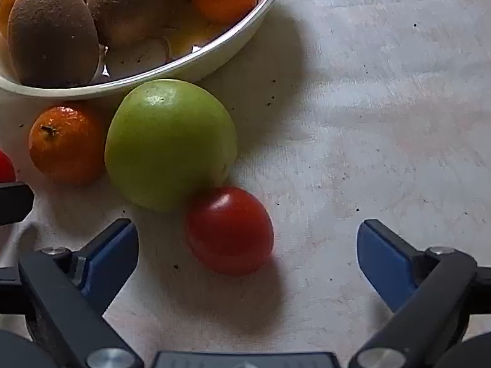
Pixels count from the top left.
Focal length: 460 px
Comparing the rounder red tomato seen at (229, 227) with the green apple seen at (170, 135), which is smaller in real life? The rounder red tomato.
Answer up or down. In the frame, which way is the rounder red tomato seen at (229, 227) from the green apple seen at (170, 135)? Down.
